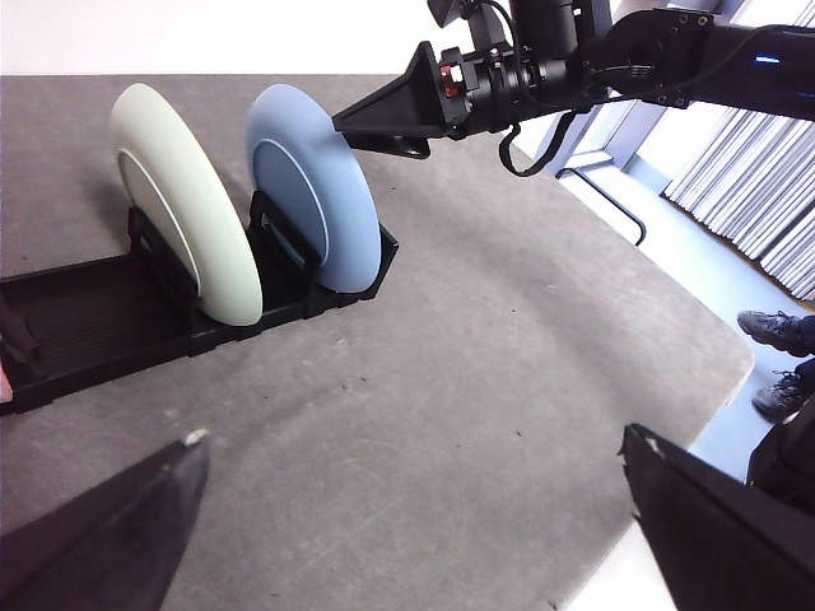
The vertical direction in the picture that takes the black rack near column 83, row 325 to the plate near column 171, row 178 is up.
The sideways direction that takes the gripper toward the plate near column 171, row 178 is left.
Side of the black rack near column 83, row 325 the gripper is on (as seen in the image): right
